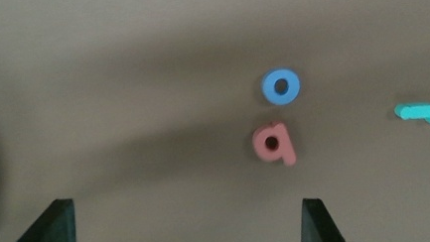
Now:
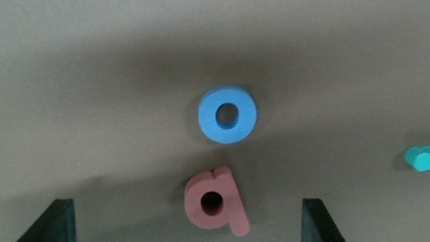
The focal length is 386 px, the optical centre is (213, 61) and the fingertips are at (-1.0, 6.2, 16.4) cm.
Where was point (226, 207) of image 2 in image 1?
[281, 146]
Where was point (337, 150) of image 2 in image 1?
[351, 107]
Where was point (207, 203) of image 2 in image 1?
[268, 144]
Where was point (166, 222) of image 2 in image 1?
[241, 157]
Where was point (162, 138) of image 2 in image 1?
[237, 103]
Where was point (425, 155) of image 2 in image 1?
[407, 109]
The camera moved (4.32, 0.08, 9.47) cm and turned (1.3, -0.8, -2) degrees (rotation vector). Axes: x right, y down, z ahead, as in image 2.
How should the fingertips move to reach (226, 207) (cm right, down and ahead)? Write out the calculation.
Match in image 1: (281, 146)
Lens distortion: small
With the camera's turn undone = (281, 146) rotated by (-1.3, 0.8, 2) degrees = (284, 158)
Parallax in x = 284 - 226 = 58 px
Pixels from centre = 284 - 213 = 71 px
Depth = (focal length * move right - pixels from centre * move ahead) / parallax = (386 * 4.32 - 71 * 9.47) / 58 = (1667.52 - 672.37) / 58 = 995.15 / 58 = 17.2 cm
Right of the camera = (x - centre x) * depth / focal length = (226 - 213) * 17.2 / 386 = 0.6 cm
Down from the camera = (y - centre y) * depth / focal length = (207 - 61) * 17.2 / 386 = 6.5 cm
Offset = (right, down, depth) - fingertips = (0.6, 6.5, 17.2) - (-1.0, 6.2, 16.4) = (1.6, 0.3, 0.8) cm
Between the fingers? maybe
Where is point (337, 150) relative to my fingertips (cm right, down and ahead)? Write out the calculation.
Match in image 1: (351, 107)
Lens distortion: small
With the camera's turn undone = (351, 107) rotated by (-1.3, 0.8, 2) degrees = (356, 121)
Parallax in y = 121 - 150 = -29 px
Pixels from centre = 121 - 61 = 60 px
Depth = (focal length * move down - pixels from centre * move ahead) / parallax = (386 * 0.08 - 60 * 9.47) / (-29) = (30.88 - 568.2) / (-29) = -537.32 / (-29) = 18.5 cm
Right of the camera = (x - centre x) * depth / focal length = (337 - 213) * 18.5 / 386 = 5.9 cm
Down from the camera = (y - centre y) * depth / focal length = (150 - 61) * 18.5 / 386 = 4.3 cm
Offset = (right, down, depth) - fingertips = (5.9, 4.3, 18.5) - (-1.0, 6.2, 16.4) = (6.9, -1.9, 2.1) cm
Between the fingers? no
